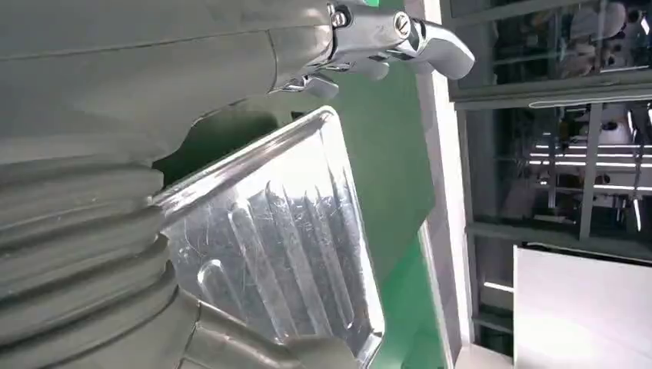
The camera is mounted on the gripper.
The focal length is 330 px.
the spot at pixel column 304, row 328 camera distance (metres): 0.333
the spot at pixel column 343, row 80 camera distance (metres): 0.461
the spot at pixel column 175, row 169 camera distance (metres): 0.280
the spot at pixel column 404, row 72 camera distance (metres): 0.621
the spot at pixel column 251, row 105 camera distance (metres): 0.348
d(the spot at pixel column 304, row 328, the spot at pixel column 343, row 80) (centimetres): 32.3
